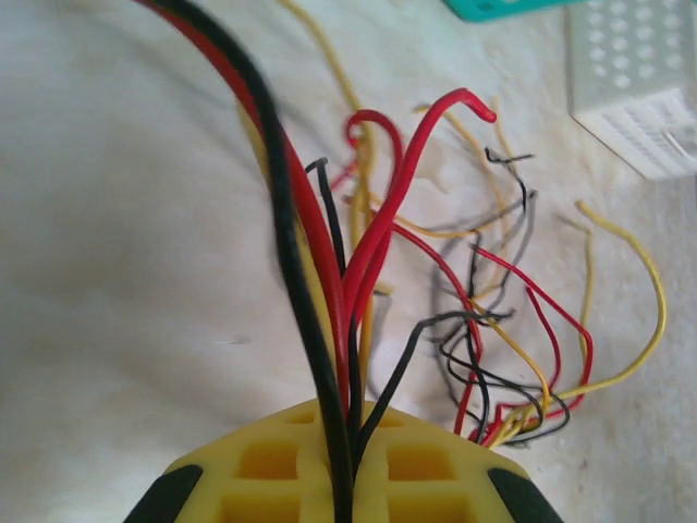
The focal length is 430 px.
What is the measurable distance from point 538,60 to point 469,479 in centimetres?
33.2

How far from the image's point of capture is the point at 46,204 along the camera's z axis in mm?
110

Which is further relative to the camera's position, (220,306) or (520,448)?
(520,448)

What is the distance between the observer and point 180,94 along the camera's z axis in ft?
0.445

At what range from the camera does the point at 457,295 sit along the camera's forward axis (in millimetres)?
218

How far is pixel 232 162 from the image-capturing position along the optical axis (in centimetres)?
14.5

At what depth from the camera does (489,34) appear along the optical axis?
266mm

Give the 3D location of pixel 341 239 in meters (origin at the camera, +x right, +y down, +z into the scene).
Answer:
(0.000, -0.010, 0.171)

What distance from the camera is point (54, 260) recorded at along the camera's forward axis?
11.0 cm

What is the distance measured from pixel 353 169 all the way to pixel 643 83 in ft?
0.822

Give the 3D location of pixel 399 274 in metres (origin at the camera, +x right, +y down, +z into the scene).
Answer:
(0.026, 0.004, 0.193)

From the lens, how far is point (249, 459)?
0.231 ft

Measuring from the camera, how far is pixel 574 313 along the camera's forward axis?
30.9 centimetres

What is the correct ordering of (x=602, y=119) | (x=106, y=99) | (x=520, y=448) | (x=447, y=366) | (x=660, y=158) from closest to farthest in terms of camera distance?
(x=106, y=99)
(x=447, y=366)
(x=520, y=448)
(x=602, y=119)
(x=660, y=158)

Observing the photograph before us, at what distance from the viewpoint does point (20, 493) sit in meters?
0.101

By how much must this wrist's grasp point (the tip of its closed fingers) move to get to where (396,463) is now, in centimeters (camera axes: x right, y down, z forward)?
(0.9, -0.1, -2.1)

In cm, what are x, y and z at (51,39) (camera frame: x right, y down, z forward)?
(-7.8, -6.1, 11.4)

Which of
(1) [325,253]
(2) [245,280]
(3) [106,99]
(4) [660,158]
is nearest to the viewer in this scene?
(1) [325,253]

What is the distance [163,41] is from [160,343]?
0.094 metres

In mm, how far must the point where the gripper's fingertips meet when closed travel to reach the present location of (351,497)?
35

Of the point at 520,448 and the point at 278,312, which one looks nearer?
the point at 278,312

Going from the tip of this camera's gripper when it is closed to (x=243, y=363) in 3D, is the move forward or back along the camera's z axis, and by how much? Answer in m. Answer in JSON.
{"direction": "forward", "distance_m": 0.047}

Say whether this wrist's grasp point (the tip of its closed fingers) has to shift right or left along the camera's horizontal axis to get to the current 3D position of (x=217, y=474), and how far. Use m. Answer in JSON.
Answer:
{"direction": "left", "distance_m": 0.019}

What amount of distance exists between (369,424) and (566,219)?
0.294 meters

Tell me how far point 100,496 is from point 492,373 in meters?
0.190

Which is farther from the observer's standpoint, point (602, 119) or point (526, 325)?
point (602, 119)

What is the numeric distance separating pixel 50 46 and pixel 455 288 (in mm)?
177
